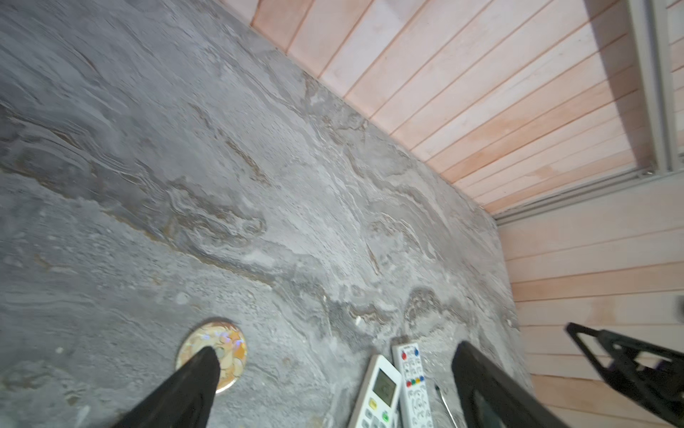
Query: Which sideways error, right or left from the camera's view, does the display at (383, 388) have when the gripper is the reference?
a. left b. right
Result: b
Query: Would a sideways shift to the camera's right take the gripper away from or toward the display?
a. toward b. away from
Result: a
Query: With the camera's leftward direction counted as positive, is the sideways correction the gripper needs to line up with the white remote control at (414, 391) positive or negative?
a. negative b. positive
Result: a
